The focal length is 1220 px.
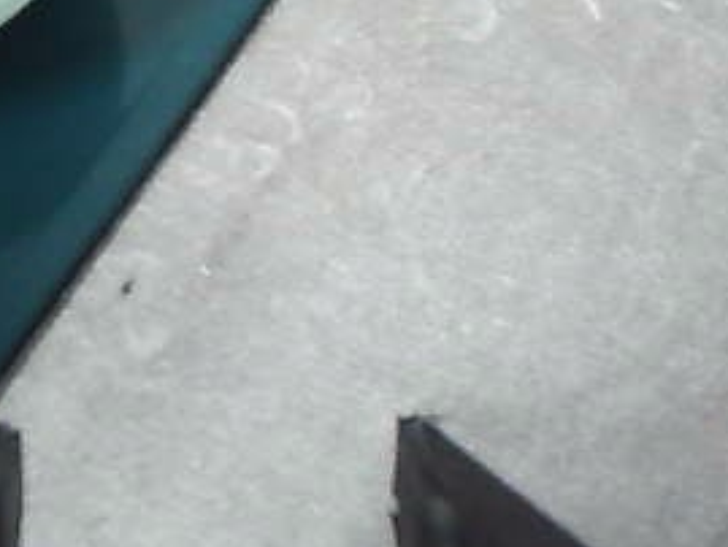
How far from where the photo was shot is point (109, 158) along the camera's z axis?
27.7 centimetres

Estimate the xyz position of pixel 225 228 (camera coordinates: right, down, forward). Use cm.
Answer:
(-3.2, -1.0, 28.1)

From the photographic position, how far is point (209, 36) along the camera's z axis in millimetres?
296

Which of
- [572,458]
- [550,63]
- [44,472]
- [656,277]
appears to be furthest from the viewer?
[550,63]

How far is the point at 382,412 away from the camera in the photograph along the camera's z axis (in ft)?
0.875

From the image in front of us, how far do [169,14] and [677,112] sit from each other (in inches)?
5.08

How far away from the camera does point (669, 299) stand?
0.290m

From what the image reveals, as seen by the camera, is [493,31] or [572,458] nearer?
[572,458]

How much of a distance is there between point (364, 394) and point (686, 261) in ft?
0.275

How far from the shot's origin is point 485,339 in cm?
27.8

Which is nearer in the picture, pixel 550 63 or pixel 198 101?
pixel 198 101

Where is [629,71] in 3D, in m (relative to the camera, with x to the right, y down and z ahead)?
(0.067, -0.051, 0.319)

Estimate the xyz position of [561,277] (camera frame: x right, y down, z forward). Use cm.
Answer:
(4.5, 0.1, 28.8)

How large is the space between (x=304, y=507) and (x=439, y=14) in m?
0.135

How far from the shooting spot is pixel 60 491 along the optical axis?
0.812ft

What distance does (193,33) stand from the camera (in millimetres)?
297

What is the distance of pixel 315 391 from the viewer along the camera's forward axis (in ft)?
0.874

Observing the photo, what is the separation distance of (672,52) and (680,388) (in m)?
0.093

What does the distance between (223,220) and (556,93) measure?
0.092 m

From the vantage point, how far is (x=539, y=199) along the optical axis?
0.297 m

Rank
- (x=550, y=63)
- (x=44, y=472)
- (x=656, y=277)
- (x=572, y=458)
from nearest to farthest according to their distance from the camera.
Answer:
(x=44, y=472) < (x=572, y=458) < (x=656, y=277) < (x=550, y=63)

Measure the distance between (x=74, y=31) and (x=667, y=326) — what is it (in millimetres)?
156
